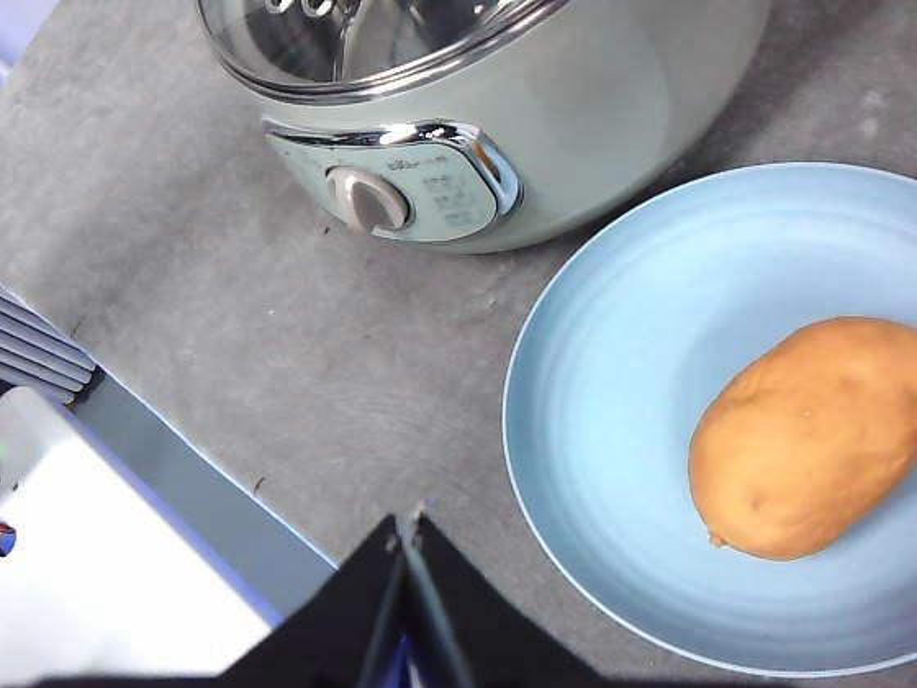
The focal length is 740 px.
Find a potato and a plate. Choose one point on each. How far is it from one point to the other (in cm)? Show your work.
Potato: pixel (806, 441), depth ≈ 23.6 cm
Plate: pixel (737, 258), depth ≈ 31.9 cm
Offset in the image plane ≈ 7.5 cm
Depth offset = 31.9 − 23.6 = 8.3 cm
Total distance = √(offset in the image plane² + depth offset²) = √(7.5² + 8.3²) = 11.2 cm
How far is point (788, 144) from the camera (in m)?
0.33
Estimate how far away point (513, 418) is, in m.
0.33
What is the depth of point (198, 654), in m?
0.38
